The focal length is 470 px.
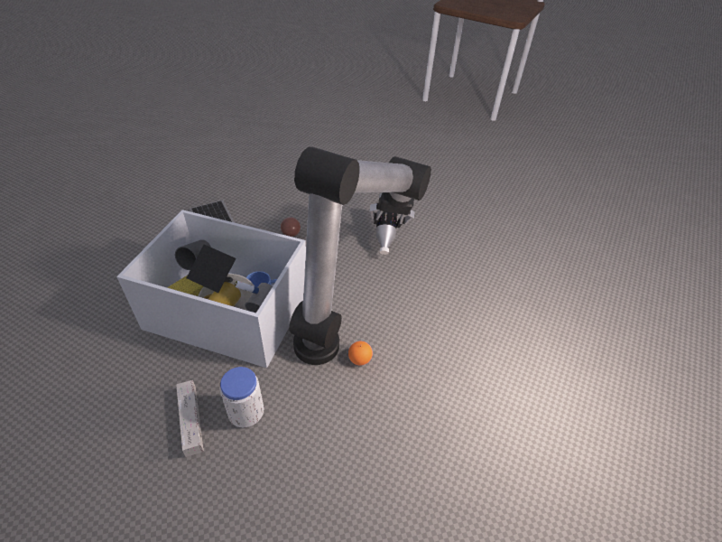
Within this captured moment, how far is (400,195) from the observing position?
1.36 meters

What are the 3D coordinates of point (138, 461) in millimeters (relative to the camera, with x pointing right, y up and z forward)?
(-521, -445, 1096)

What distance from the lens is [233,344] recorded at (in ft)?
4.13

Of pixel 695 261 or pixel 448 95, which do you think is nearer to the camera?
pixel 695 261

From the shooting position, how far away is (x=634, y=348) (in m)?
1.39

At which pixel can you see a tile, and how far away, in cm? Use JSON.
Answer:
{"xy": [210, 268], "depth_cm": 129.9}

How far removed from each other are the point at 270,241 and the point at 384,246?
0.39 m

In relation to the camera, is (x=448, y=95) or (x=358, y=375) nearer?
(x=358, y=375)

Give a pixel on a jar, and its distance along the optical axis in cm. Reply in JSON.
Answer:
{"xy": [242, 397], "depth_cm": 106.9}

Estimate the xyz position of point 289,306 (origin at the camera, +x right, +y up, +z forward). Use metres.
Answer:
(-0.206, -0.102, 1.346)

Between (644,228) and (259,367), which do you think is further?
(644,228)

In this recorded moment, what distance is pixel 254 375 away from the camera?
43.54 inches

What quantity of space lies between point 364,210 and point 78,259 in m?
1.00

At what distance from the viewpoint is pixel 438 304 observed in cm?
148.0

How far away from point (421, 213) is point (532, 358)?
0.71m

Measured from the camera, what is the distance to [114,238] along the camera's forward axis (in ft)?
5.36

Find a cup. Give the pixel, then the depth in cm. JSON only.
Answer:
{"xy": [187, 256], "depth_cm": 139.4}

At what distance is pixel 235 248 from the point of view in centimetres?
144.5

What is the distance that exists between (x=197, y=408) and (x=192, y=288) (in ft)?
1.17

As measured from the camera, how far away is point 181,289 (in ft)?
4.43

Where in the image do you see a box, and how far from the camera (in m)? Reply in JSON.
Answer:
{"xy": [189, 418], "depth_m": 1.135}
